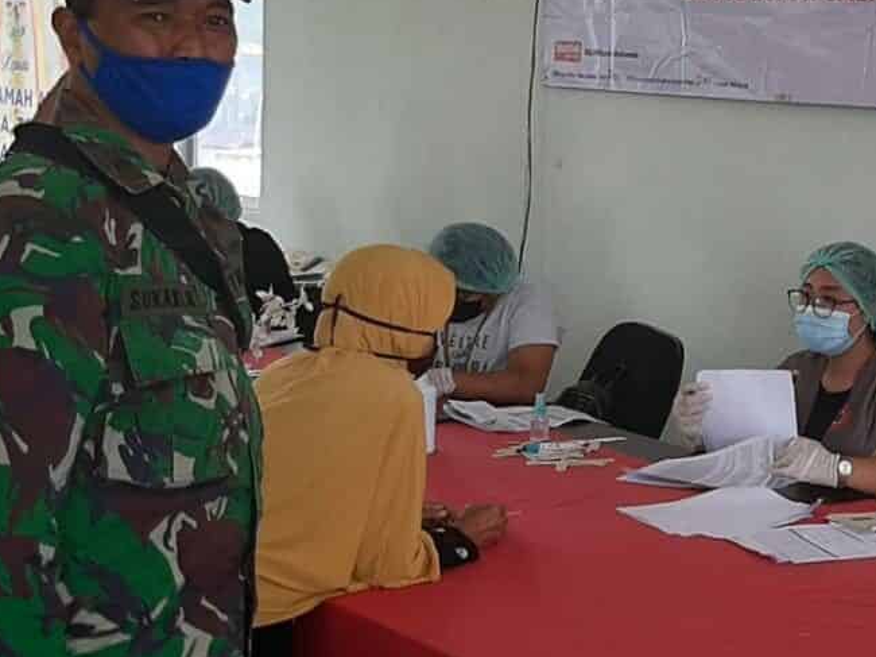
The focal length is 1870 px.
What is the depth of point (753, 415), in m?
3.295
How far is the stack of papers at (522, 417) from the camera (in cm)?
377.0
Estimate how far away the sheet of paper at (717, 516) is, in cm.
294.7
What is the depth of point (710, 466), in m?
3.219
